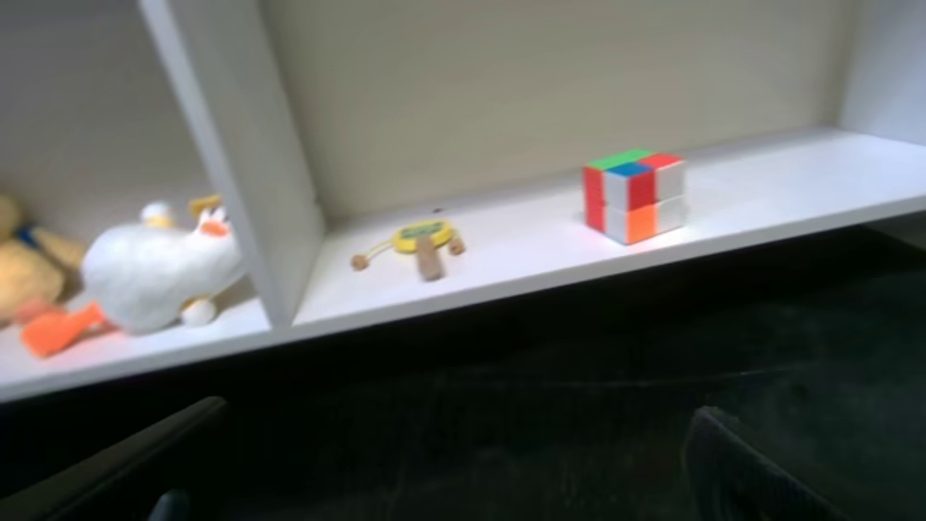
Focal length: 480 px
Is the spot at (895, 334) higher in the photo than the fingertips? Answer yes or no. Yes.
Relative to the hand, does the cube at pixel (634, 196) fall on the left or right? Right.
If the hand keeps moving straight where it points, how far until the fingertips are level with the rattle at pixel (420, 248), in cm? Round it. Still 25 centimeters.
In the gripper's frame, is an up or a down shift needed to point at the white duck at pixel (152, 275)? Move down.
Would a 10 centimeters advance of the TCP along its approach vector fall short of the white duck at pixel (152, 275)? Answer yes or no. Yes.
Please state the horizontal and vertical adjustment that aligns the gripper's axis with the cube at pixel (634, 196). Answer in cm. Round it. It's 11 centimeters to the right and 3 centimeters down in the gripper's frame.
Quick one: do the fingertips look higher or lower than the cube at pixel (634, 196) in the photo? In the photo, the fingertips appear lower than the cube at pixel (634, 196).
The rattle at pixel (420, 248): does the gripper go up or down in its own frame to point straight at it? It's down in the gripper's frame.
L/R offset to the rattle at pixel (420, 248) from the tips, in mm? It's 35 millimeters to the left.
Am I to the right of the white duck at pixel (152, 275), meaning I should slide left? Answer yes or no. Yes.
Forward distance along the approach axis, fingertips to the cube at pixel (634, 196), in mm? 220 millimeters along the approach axis.
